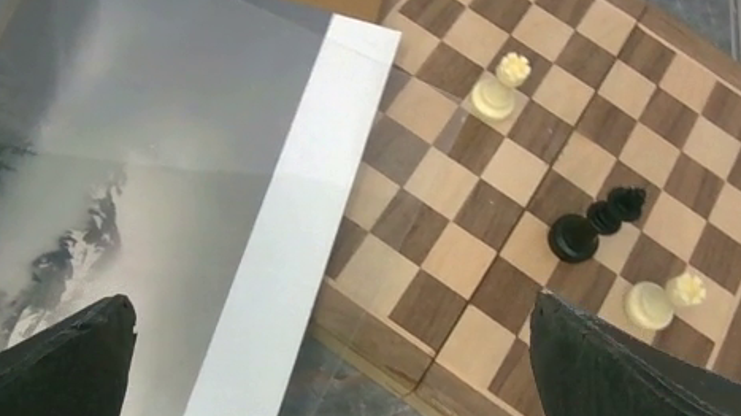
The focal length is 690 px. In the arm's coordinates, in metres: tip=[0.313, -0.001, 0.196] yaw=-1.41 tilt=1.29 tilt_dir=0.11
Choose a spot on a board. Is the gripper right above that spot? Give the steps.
Board: at (643, 111)
Spot straight below the gripper: (268, 410)
Error right in the picture: about 0.210 m
Error up in the picture: about 0.175 m
Picture right, in the arm's axes = (cos(yaw), sin(yaw)) = (cos(-1.41), sin(-1.41)) = (0.160, -0.987)
Picture up, in the arm's axes = (-sin(yaw), cos(yaw)) = (0.987, 0.160)
Move = error right * picture right + error up * picture up = 0.210 * (0.160, -0.987) + 0.175 * (0.987, 0.160) = (0.206, -0.179) m
Target = tip + move = (0.313, -0.001) + (0.206, -0.179) = (0.519, -0.180) m
Length of the move = sqrt(0.206^2 + (-0.179)^2) = 0.273 m
Lined up (within 0.02 m)? 0.273 >= 0.02, so no
